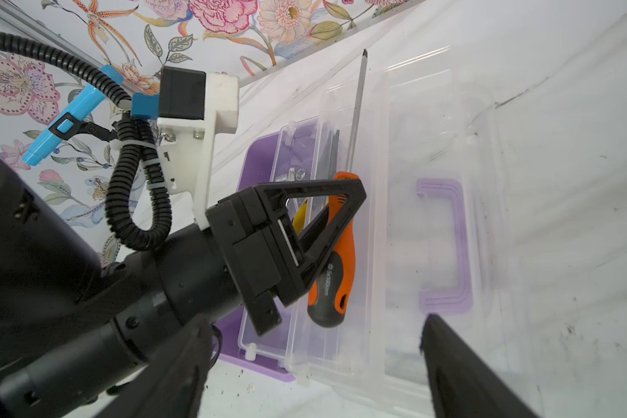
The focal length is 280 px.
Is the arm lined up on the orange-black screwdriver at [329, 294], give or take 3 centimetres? Nope.
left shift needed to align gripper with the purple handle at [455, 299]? Nope.
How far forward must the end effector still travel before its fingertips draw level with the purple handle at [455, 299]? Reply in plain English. To be level with the purple handle at [455, 299], the gripper must still advance 12.2 centimetres.
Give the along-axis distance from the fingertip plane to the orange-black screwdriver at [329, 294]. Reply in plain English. The approach-axis offset between the TCP and the orange-black screwdriver at [329, 294] is 7.3 centimetres.
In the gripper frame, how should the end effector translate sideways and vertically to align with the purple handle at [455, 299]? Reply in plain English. To center the purple handle at [455, 299] on the tool axis, the gripper moves 13.5 centimetres to the right and 13.2 centimetres down.
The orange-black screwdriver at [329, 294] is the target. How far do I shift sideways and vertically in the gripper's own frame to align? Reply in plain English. To center the orange-black screwdriver at [329, 294] on the tool axis, the gripper moves 1.2 centimetres to the right and 6.7 centimetres down.
